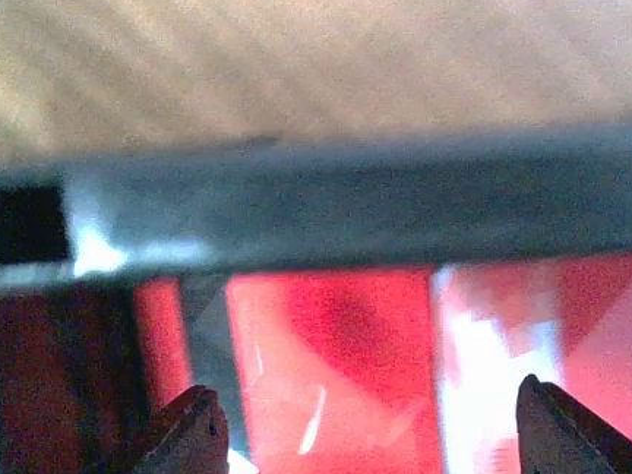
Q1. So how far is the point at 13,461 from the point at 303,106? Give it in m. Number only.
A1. 0.111

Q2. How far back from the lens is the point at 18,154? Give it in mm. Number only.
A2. 127

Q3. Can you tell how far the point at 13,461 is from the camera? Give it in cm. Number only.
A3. 14.6

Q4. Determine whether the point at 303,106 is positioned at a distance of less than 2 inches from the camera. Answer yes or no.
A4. no

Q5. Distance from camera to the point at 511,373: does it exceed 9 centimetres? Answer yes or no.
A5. yes

